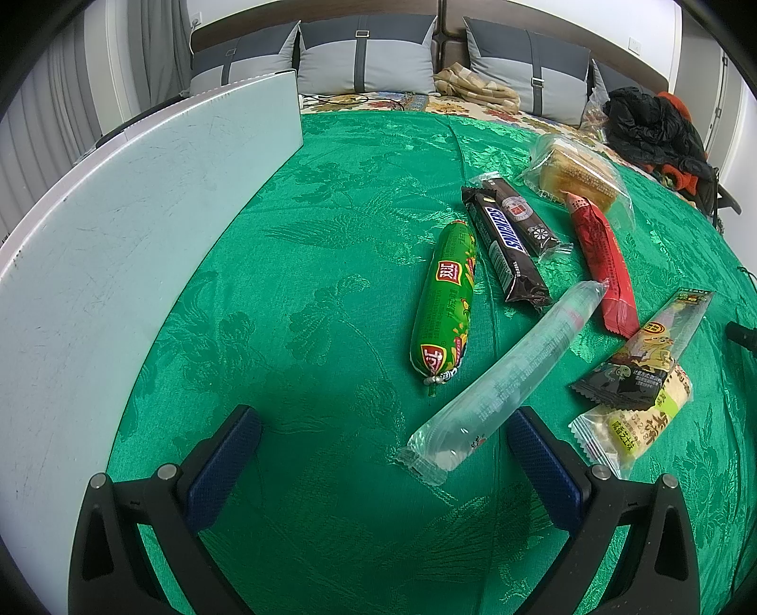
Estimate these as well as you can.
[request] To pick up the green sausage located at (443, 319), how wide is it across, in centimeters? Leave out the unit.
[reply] 2.3
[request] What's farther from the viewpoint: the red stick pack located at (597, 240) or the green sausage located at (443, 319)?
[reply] red stick pack
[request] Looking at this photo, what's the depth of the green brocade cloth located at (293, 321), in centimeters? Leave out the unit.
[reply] 14.1
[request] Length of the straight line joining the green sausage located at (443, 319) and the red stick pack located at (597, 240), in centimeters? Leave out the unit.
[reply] 14.3
